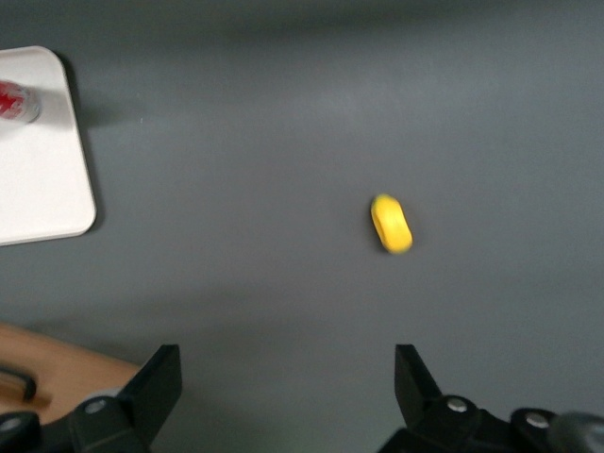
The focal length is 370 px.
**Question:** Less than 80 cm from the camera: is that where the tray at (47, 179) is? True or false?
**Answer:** True.

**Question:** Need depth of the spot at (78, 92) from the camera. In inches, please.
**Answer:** 20.4 in.

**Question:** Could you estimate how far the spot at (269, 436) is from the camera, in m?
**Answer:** 0.616 m.

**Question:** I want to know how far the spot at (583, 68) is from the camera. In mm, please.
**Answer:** 530 mm.

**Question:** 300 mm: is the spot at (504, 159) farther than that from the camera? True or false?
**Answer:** True.

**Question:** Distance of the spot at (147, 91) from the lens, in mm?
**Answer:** 520 mm.

